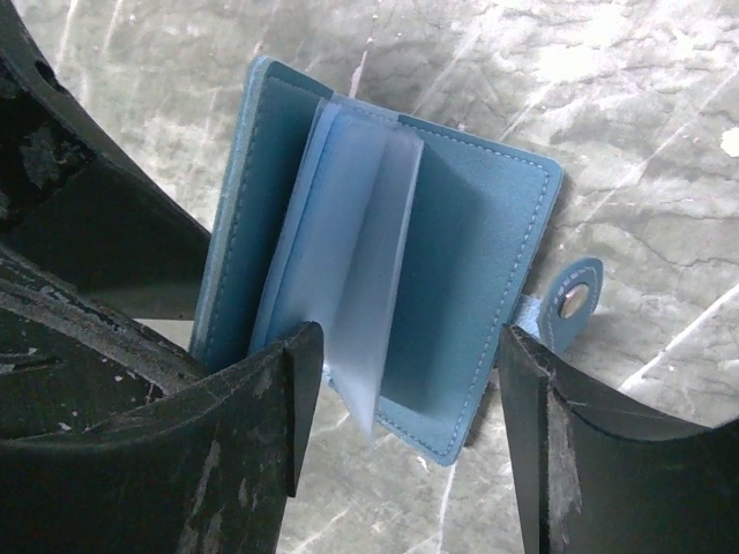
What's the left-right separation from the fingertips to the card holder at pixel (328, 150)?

Left: 0.8 inches

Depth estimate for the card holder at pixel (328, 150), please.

Approximately 5.0 inches

